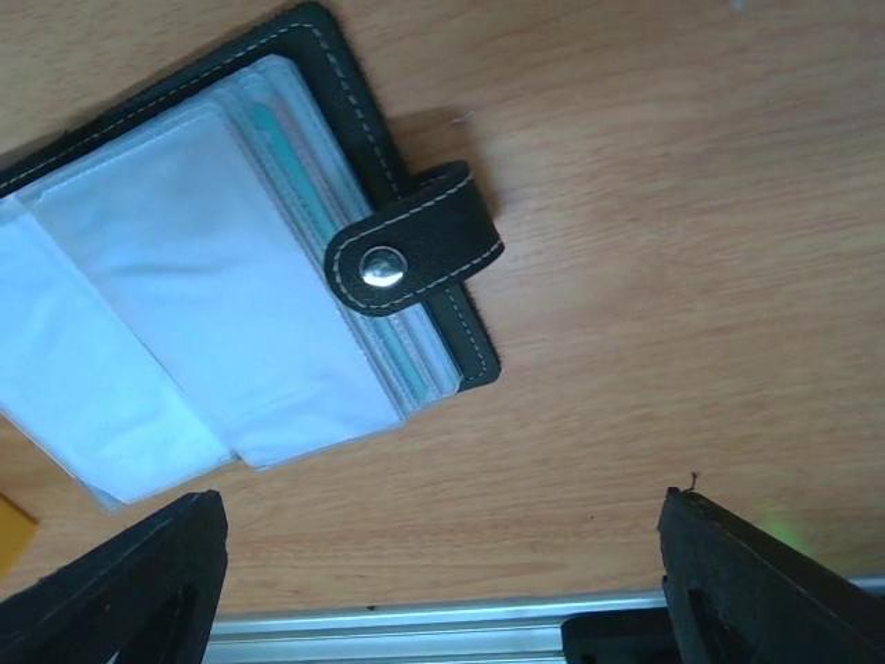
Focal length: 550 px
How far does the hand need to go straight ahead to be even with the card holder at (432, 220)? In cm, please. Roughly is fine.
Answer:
4
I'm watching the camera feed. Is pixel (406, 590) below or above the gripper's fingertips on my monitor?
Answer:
below
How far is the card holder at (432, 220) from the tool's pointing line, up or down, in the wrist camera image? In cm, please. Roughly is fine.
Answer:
4 up
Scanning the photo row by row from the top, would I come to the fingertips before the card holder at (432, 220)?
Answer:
no
